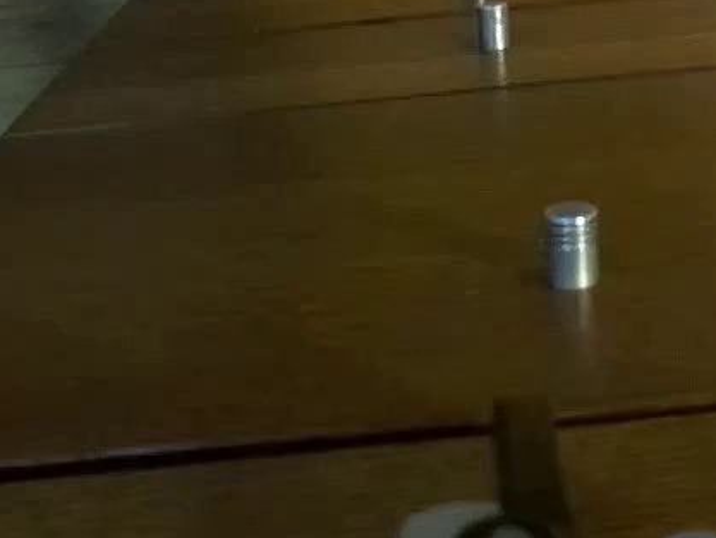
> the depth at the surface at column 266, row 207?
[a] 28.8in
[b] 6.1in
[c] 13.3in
c
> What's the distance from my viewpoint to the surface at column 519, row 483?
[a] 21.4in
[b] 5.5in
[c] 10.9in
b
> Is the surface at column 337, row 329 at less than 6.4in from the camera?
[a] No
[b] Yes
a
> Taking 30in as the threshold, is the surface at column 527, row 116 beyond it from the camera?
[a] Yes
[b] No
b
